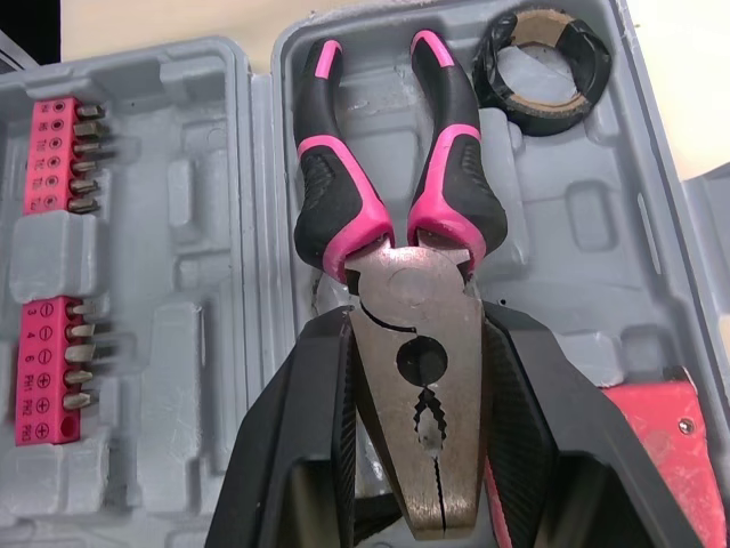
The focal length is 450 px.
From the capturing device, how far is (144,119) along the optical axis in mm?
172

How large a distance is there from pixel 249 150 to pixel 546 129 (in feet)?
0.33

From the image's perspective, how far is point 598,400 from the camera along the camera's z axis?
2.47 inches

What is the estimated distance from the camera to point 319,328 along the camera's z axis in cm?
8.3

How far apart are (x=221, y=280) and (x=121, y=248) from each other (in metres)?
0.04

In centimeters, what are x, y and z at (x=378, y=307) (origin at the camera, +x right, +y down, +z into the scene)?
(0.2, 0.6, 8.6)

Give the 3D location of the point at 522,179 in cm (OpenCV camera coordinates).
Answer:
(5.1, -3.2, 14.9)

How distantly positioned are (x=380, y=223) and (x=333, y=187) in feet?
0.05

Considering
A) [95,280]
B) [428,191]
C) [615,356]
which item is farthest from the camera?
[95,280]

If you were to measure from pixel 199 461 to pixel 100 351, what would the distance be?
53 mm

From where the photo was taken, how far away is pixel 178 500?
0.13m

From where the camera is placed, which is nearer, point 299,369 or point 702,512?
point 299,369

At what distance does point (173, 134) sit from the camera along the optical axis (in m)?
0.17

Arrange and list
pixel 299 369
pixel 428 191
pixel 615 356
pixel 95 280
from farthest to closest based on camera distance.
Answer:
pixel 95 280 → pixel 615 356 → pixel 428 191 → pixel 299 369

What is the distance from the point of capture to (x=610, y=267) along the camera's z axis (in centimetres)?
13.8

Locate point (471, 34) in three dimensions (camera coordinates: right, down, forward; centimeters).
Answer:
(3.7, -8.6, 15.9)

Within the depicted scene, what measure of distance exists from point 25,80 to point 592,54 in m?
0.20

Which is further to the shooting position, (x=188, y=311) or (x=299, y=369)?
(x=188, y=311)

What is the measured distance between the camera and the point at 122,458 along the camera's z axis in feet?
0.46

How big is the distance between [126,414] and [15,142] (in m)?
0.12

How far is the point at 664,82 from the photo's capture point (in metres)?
0.16

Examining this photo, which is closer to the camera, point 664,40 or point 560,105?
point 560,105

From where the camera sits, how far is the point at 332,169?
0.11 metres
